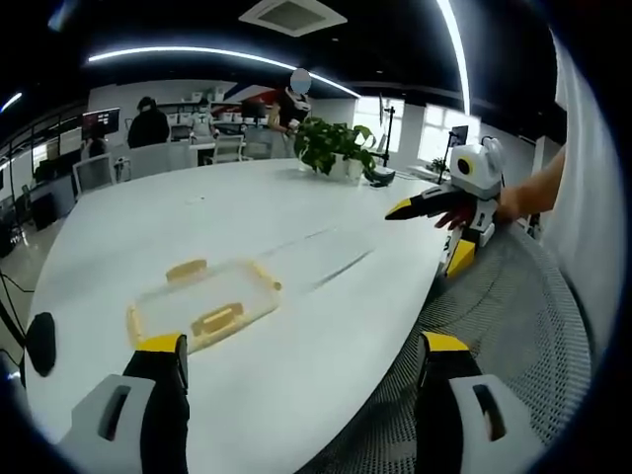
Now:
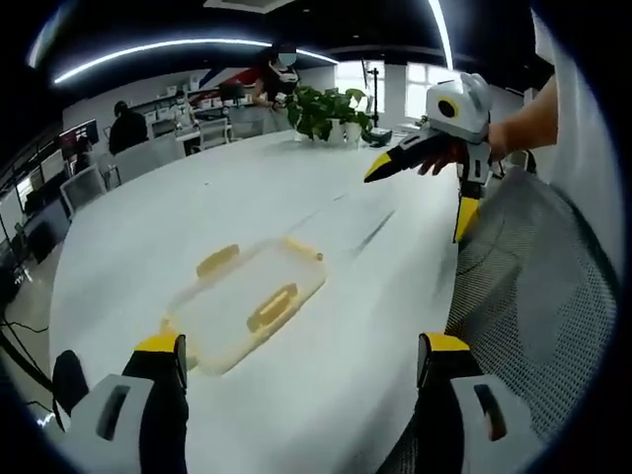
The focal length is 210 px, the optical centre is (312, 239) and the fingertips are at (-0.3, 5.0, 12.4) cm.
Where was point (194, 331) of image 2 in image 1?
[151, 322]
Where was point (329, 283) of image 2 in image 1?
[280, 311]
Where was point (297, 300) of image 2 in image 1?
[243, 319]
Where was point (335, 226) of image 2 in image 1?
[304, 259]
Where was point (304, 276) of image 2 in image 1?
[256, 299]
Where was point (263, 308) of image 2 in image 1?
[207, 317]
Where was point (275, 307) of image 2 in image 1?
[218, 319]
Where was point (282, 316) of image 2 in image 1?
[226, 329]
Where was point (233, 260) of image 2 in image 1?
[199, 273]
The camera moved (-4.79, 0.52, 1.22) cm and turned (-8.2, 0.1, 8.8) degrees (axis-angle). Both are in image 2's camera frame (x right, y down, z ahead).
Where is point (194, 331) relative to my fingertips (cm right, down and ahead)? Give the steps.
In image 1: (151, 322)
Lens distortion: too large to triangulate
Estimated depth ≈ 17.2 cm
Right of the camera ≈ -11.9 cm
Down from the camera ≈ 9.2 cm
From the fingertips = (right, down, depth) − fingertips = (-11.9, 9.2, 17.2) − (-0.3, 5.0, 12.4) = (-11.6, 4.2, 4.8) cm
If I closed now, would that point be between the fingertips? no
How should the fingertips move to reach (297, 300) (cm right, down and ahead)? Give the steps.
In image 1: (243, 319)
Lens distortion: too large to triangulate
Estimated depth ≈ 20.0 cm
Right of the camera ≈ -1.4 cm
Down from the camera ≈ 6.0 cm
From the fingertips = (right, down, depth) − fingertips = (-1.4, 6.0, 20.0) − (-0.3, 5.0, 12.4) = (-1.1, 1.0, 7.6) cm
If I closed now, would that point be between the fingertips? no
